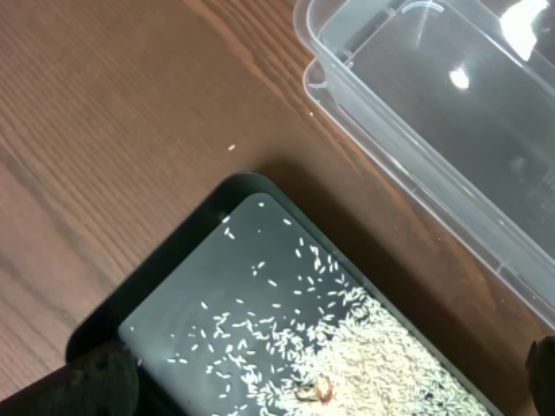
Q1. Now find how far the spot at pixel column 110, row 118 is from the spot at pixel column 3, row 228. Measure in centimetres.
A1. 12.3

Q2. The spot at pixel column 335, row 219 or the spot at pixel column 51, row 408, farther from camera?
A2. spot at pixel column 335, row 219

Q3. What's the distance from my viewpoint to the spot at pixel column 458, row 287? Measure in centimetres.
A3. 31.0

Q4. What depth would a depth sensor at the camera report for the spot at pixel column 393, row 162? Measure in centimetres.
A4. 32.3

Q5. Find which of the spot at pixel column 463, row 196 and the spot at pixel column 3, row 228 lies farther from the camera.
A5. spot at pixel column 3, row 228

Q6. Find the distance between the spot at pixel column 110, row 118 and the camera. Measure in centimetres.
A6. 36.7

